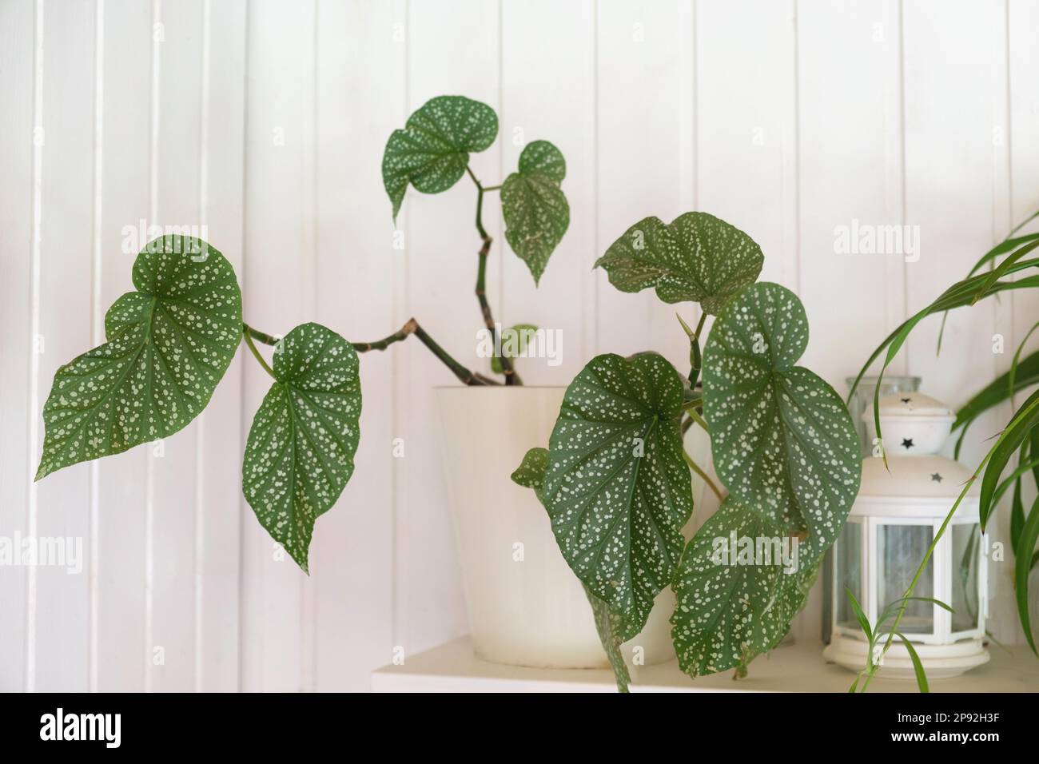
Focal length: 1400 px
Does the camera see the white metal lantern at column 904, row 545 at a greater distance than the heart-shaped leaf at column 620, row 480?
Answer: Yes
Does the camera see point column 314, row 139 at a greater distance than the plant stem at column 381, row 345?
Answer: Yes
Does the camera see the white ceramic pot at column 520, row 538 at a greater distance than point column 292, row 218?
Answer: No
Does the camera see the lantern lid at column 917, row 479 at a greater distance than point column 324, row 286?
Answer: No
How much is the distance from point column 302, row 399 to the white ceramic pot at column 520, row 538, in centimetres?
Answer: The vector from point column 302, row 399 to the white ceramic pot at column 520, row 538 has a length of 20.6 centimetres.
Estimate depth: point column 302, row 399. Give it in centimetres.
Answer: Point column 302, row 399 lies at roughly 91.3 centimetres from the camera.
